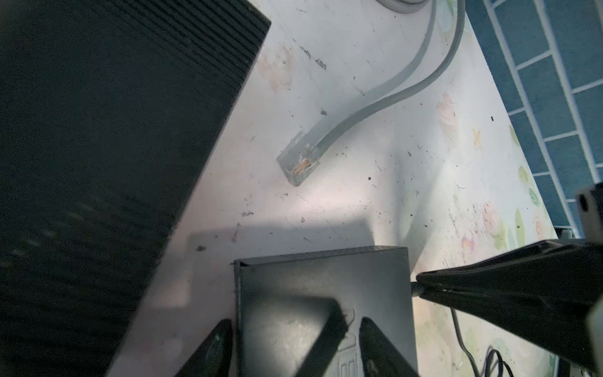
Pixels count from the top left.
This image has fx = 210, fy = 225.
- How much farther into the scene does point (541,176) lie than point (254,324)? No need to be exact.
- 12 in
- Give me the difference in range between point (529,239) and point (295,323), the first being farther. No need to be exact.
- 8 in
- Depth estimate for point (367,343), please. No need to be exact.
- 3 in
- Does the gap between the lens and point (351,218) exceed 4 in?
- Yes
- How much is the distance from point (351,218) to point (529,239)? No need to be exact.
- 13 in
